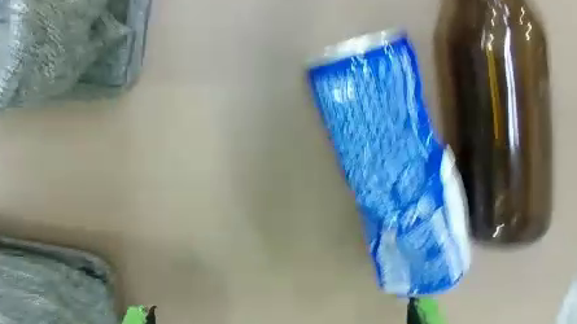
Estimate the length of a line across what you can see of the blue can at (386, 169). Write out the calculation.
True size ≈ 5.1 cm
Opposite edges: (346, 183), (447, 148)
Size in pixels = √((447 - 346)² + (183 - 148)²) = 107 px
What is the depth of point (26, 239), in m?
0.251
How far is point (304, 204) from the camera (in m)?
0.255
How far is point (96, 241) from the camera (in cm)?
25.4
